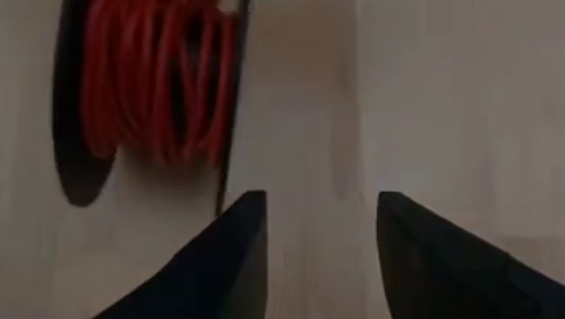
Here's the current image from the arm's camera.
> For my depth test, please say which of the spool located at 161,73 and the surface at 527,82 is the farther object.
the surface at 527,82
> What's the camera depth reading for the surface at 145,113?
4.5 inches
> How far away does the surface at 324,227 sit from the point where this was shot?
6.1 inches
